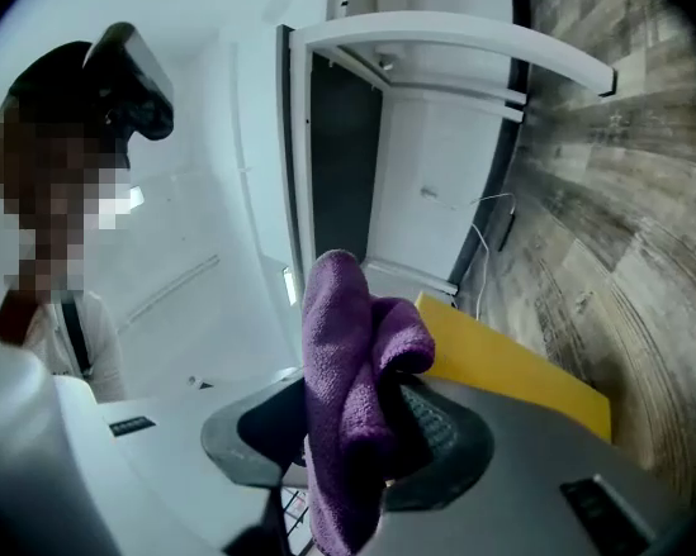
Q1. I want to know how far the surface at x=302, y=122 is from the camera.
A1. 16.3 inches

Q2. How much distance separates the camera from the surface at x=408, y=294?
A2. 49.6 inches

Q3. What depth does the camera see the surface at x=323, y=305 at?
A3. 3.8 inches

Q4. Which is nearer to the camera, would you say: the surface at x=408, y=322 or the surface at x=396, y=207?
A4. The surface at x=408, y=322

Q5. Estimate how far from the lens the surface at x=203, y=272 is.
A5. 101.7 inches

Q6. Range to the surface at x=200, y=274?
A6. 100.3 inches

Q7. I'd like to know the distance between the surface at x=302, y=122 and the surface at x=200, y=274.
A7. 120.4 inches

